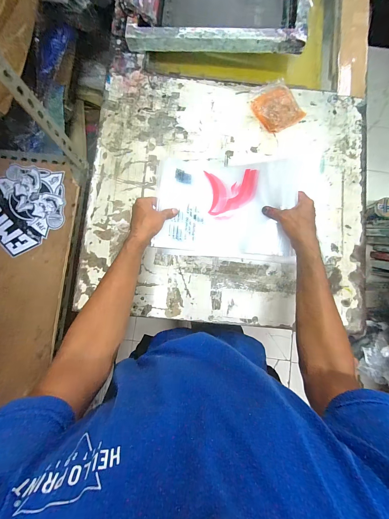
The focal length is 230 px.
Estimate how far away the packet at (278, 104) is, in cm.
61.6
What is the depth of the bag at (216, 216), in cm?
53.5
